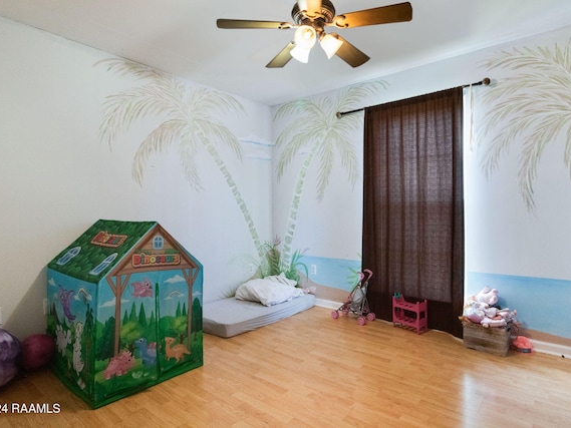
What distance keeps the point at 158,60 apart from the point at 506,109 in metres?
3.12

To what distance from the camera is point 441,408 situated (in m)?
1.84

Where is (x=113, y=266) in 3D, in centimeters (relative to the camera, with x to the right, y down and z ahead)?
(-105, 32, 201)

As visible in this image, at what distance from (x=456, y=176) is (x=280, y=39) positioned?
1.92m

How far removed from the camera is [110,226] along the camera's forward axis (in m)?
2.59

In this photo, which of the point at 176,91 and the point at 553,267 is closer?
the point at 553,267

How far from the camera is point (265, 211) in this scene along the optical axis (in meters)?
4.38

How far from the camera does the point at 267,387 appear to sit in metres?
2.12

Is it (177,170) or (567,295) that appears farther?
(177,170)

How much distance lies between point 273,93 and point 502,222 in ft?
9.20

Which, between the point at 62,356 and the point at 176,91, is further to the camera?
the point at 176,91

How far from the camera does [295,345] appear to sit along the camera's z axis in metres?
2.78

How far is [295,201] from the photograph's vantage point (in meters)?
4.17

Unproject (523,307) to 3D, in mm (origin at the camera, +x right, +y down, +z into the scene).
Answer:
(1954, 766, 2610)

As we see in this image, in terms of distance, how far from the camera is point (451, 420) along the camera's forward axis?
1732 millimetres

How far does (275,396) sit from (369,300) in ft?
5.67

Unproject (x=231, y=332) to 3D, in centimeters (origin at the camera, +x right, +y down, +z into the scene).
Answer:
(-49, 108, 295)

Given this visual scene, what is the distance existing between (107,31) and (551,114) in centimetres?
353

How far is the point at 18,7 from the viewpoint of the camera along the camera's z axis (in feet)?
7.44

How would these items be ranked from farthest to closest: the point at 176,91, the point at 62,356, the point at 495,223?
the point at 176,91
the point at 495,223
the point at 62,356

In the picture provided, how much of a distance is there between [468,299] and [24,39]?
417cm

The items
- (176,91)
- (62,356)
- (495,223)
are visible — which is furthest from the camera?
(176,91)

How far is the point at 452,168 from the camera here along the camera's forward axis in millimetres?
2881
